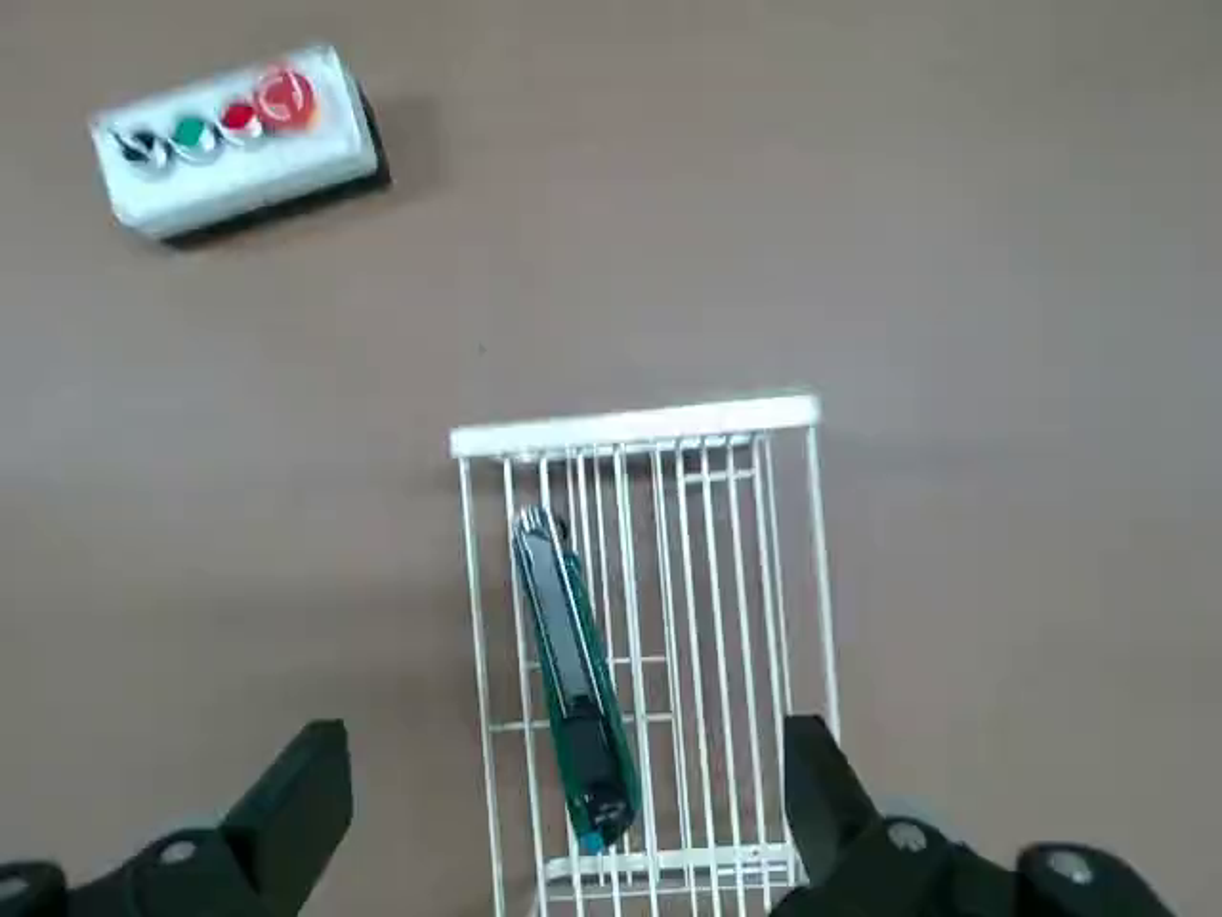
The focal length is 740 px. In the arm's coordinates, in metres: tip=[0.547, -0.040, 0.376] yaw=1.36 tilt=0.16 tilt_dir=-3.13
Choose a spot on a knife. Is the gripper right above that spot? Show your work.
Knife: pixel (571, 673)
Where the gripper would land: (622, 560)
Offset right in the image: about -0.027 m
Offset up in the image: about -0.055 m
Image right, in the arm's axes = (cos(yaw), sin(yaw)) = (cos(1.36), sin(1.36)) = (0.209, 0.978)
Image up, in the arm's axes = (-sin(yaw), cos(yaw)) = (-0.978, 0.209)
Move = offset right * image right + offset up * image up = -0.027 * (0.209, 0.978) + (-0.055) * (-0.978, 0.209) = (0.048, -0.038) m
New position = tip + move = (0.547, -0.040) + (0.048, -0.038) = (0.595, -0.078) m
Distance to move = sqrt(0.048^2 + (-0.038)^2) = 0.061 m
Lined up (within 0.02 m)? 0.061 >= 0.02, so no
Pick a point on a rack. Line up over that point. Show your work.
Rack: pixel (642, 432)
Where the gripper would land: (622, 560)
Offset right in the image: about 0.015 m
Offset up in the image: about 0.076 m
Image right, in the arm's axes = (cos(yaw), sin(yaw)) = (cos(1.36), sin(1.36)) = (0.209, 0.978)
Image up, in the arm's axes = (-sin(yaw), cos(yaw)) = (-0.978, 0.209)
Move = offset right * image right + offset up * image up = 0.015 * (0.209, 0.978) + 0.076 * (-0.978, 0.209) = (-0.071, 0.031) m
New position = tip + move = (0.547, -0.040) + (-0.071, 0.031) = (0.476, -0.009) m
Distance to move = sqrt((-0.071)^2 + 0.031^2) = 0.077 m
Lined up to begin with (within 0.02 m)? 0.077 >= 0.02, so no
